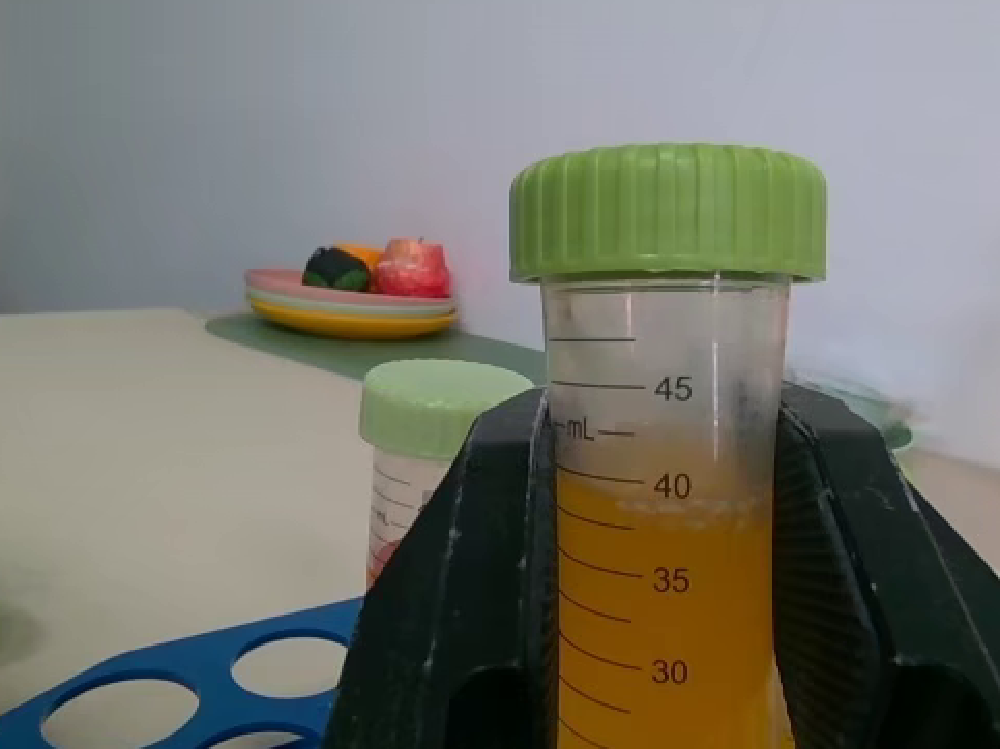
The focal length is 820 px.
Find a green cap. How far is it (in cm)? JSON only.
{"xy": [638, 207], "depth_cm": 7.7}
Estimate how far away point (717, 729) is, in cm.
8.6
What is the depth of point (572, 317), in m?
0.09
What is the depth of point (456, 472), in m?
0.08
